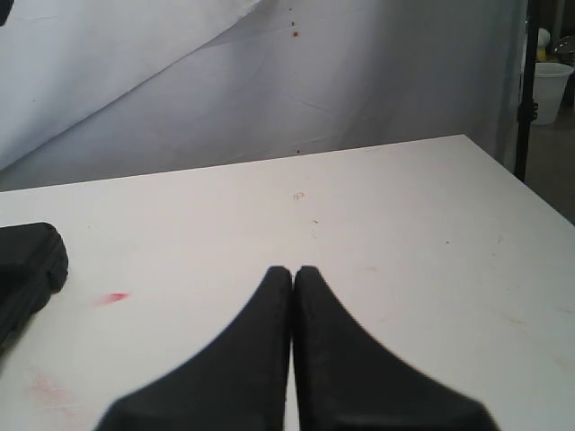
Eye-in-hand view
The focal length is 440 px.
Along the direction of approach, how far does the case located at (27,260) lie ahead of the tips?
Answer:
Around 27.6 cm to go.
What left-right shift would put the TCP in line with the case located at (27,260)?
Answer:
It comes to 24.2 cm left.
